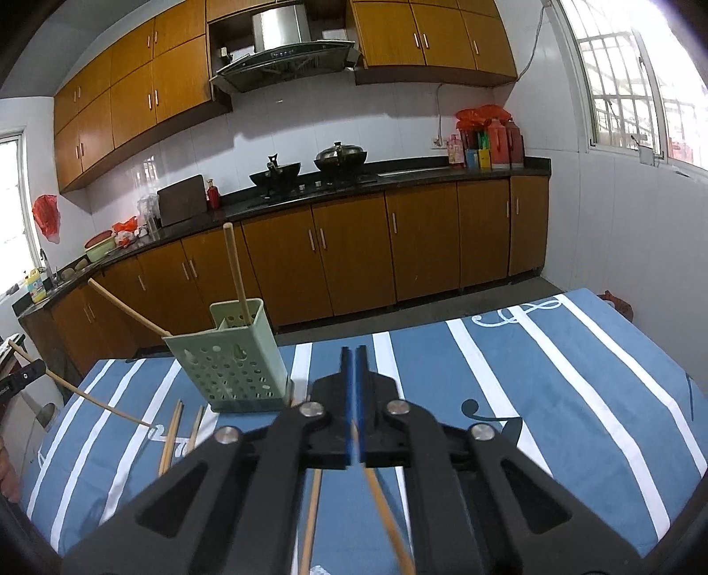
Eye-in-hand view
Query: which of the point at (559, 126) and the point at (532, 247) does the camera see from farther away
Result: The point at (532, 247)
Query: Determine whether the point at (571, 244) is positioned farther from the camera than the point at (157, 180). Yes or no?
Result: No
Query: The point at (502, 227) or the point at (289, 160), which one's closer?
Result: The point at (502, 227)
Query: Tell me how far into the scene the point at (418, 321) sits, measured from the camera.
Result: 1.53 m
